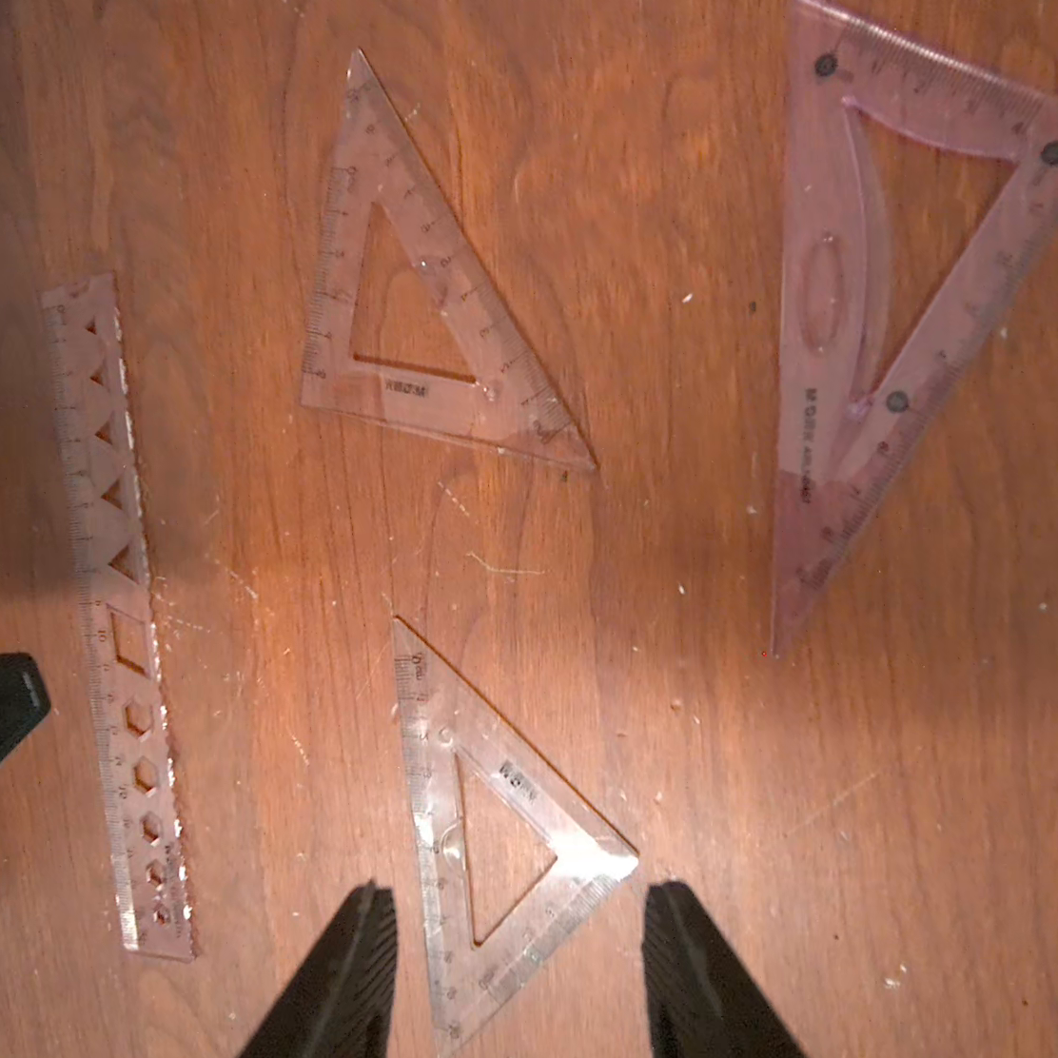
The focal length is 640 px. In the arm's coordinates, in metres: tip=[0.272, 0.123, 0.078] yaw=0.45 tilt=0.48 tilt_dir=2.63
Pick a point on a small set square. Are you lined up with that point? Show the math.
Small set square: pixel (499, 841)
Where the gripper would land: (611, 760)
Error right in the picture ≈ -0.030 m
Error up in the picture ≈ -0.025 m
Picture right, in the arm's axes = (cos(yaw), sin(yaw)) = (cos(0.45), sin(0.45)) = (0.900, 0.435)
Picture up, in the arm's axes = (-sin(yaw), cos(yaw)) = (-0.435, 0.900)
Move = error right × picture right + error up × picture up = -0.030 × (0.900, 0.435) + (-0.025) × (-0.435, 0.900) = (-0.016, -0.036) m
New position = tip + move = (0.272, 0.123) + (-0.016, -0.036) = (0.256, 0.087) m
Length of the move = √((-0.016)² + (-0.036)²) = 0.039 m
Lined up (within 0.02 m)? 0.039 ≥ 0.02, so no
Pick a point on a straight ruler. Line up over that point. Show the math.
Straight ruler: pixel (119, 612)
Where the gripper would land: (611, 760)
Error right in the picture ≈ -0.158 m
Error up in the picture ≈ 0.026 m
Picture right, in the arm's axes = (cos(yaw), sin(yaw)) = (cos(0.45), sin(0.45)) = (0.900, 0.435)
Picture up, in the arm's axes = (-sin(yaw), cos(yaw)) = (-0.435, 0.900)
Move = error right × picture right + error up × picture up = -0.158 × (0.900, 0.435) + 0.026 × (-0.435, 0.900) = (-0.154, -0.045) m
New position = tip + move = (0.272, 0.123) + (-0.154, -0.045) = (0.118, 0.078) m
Length of the move = √((-0.154)² + (-0.045)²) = 0.160 m
Lined up before moving (within 0.02 m)? 0.160 ≥ 0.02, so no
